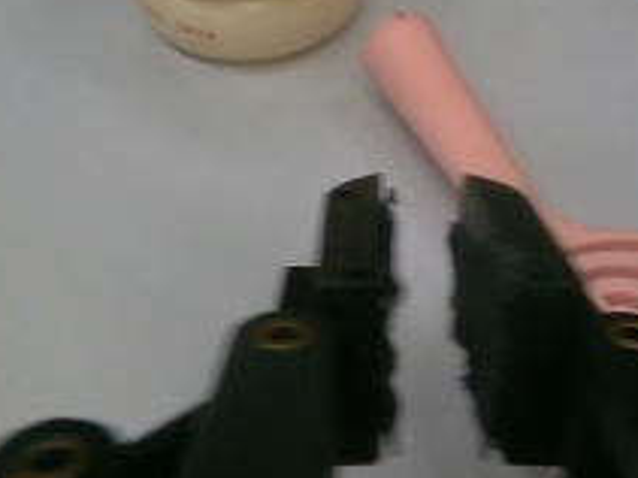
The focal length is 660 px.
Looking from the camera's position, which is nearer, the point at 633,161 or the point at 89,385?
the point at 89,385

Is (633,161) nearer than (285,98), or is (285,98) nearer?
(633,161)

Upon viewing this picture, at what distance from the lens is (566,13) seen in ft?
0.973

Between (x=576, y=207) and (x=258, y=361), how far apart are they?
18.8cm

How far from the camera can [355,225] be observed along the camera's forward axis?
9.5 cm

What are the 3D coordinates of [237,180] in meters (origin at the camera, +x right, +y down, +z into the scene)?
(-0.030, -0.022, 0.243)

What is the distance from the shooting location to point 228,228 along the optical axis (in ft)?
0.754

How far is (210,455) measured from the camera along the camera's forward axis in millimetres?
57

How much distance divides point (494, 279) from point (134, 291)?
157 mm

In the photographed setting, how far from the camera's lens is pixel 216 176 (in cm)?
24.4

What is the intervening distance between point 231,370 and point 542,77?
0.241 meters

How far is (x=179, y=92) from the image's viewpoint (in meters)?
0.273

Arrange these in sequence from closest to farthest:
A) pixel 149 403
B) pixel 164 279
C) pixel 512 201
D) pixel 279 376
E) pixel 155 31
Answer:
pixel 279 376, pixel 512 201, pixel 149 403, pixel 164 279, pixel 155 31

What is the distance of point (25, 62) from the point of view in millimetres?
288

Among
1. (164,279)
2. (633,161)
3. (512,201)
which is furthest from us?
(633,161)

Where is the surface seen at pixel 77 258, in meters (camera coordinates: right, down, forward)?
(-0.080, 0.006, 0.225)

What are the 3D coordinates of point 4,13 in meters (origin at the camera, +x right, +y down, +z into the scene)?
(-0.147, -0.106, 0.310)

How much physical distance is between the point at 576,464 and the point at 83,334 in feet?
0.555

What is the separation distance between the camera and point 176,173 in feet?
0.805

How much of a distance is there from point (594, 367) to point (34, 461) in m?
0.055

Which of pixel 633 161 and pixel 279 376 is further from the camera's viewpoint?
pixel 633 161

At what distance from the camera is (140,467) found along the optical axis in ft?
0.216

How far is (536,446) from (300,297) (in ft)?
0.116
